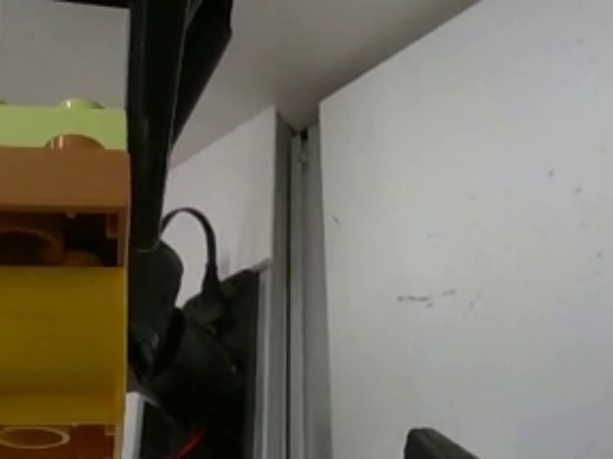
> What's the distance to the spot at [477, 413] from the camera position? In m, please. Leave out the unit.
0.439
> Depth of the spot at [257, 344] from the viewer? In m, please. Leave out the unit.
0.569
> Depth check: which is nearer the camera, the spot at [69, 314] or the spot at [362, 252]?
spot at [69, 314]
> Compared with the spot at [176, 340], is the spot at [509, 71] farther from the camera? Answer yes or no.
Yes.
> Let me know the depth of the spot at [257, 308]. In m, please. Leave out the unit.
0.595
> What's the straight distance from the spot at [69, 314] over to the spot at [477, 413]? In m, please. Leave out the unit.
0.353
